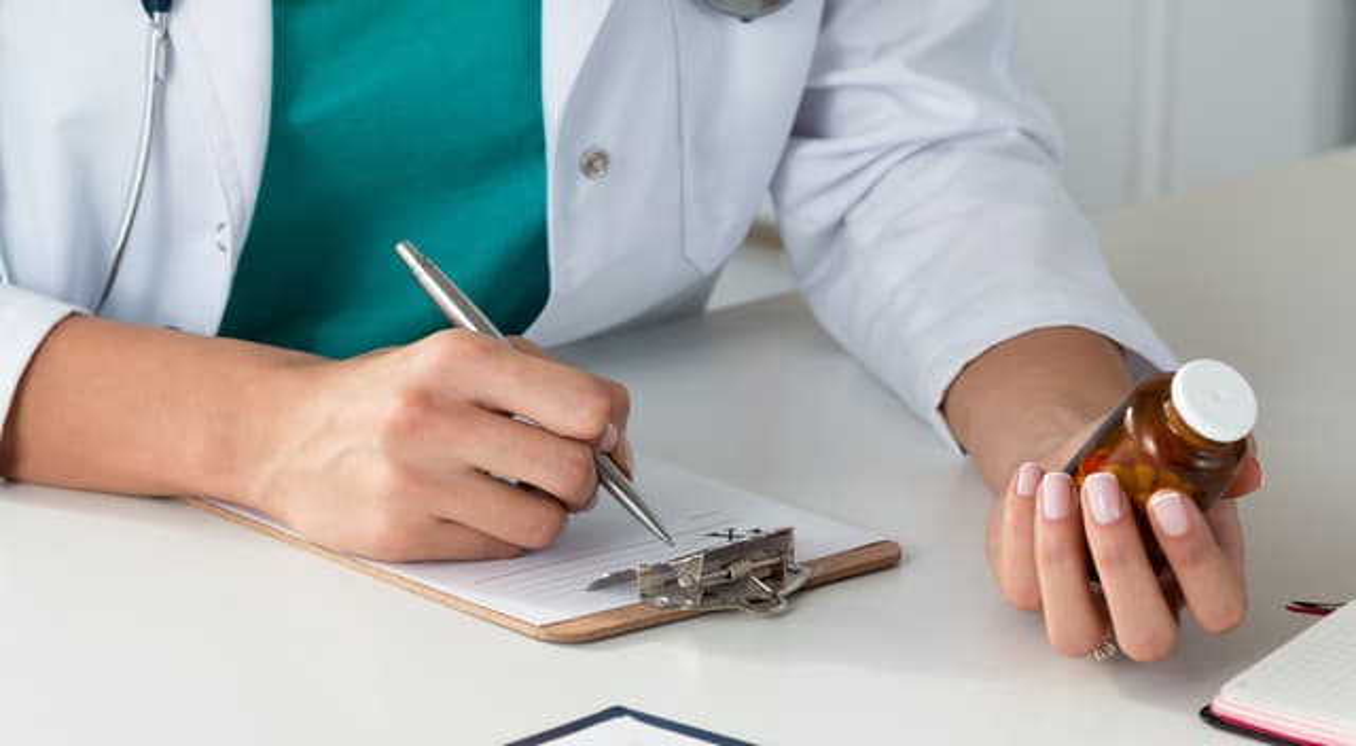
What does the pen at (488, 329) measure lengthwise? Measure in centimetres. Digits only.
14.3
